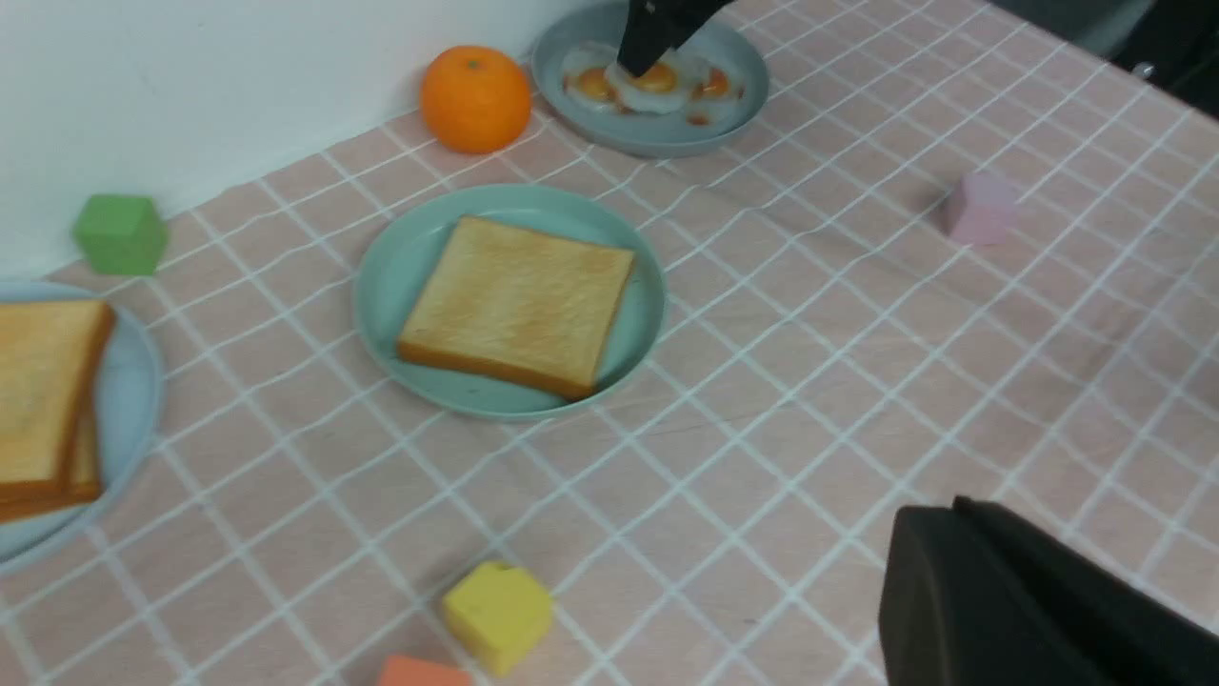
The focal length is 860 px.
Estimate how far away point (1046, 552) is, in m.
0.10
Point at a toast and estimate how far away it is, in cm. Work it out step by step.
Pixel: (509, 320)
Edges: (425, 284), (610, 327)
Apparent size = √((610 - 425)² + (327 - 284)²) = 190 px
True size ≈ 12.1 cm
Distance from the camera = focal length · true size / apparent size = 860 · 12.1 / 190 = 54.8 cm
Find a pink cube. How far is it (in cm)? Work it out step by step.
Pixel: (979, 208)
Edges: (980, 171), (980, 244)
Apparent size = 244 - 171 = 73 px
True size ≈ 5.2 cm
Distance from the camera = focal length · true size / apparent size = 860 · 5.2 / 73 = 61.3 cm
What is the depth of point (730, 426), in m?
0.52
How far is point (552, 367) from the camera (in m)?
0.50
